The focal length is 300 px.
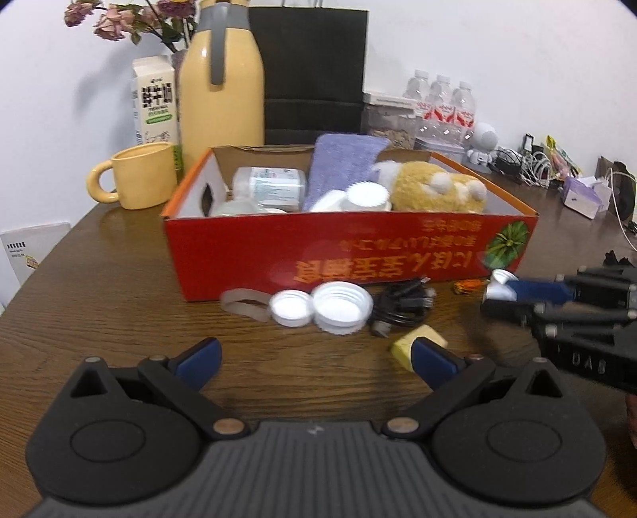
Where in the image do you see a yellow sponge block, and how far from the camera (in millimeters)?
(403, 350), 173 millimeters

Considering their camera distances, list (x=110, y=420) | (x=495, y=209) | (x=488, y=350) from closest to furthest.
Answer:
(x=110, y=420)
(x=488, y=350)
(x=495, y=209)

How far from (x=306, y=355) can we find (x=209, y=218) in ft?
0.342

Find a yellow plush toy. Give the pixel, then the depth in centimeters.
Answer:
(434, 187), 22.5 centimeters

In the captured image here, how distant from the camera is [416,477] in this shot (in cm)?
4.2

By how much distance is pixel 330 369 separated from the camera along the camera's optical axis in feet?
0.567

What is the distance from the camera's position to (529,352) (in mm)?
181

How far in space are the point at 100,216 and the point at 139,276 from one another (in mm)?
201

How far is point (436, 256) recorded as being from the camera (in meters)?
0.229

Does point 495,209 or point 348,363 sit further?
point 495,209

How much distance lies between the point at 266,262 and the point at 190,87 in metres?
0.334

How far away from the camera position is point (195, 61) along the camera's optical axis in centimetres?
32.8

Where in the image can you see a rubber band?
[245,303]

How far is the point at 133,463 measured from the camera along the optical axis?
0.040m

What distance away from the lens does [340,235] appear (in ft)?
0.651

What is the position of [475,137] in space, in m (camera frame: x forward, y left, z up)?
(0.631, -0.407, 0.329)

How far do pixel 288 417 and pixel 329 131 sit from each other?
0.527 metres

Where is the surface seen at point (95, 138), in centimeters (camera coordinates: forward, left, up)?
(55.5, 56.7, 32.9)

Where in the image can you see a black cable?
[402, 309]

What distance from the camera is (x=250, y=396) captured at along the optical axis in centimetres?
15.4

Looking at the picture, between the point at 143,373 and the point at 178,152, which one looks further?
the point at 178,152
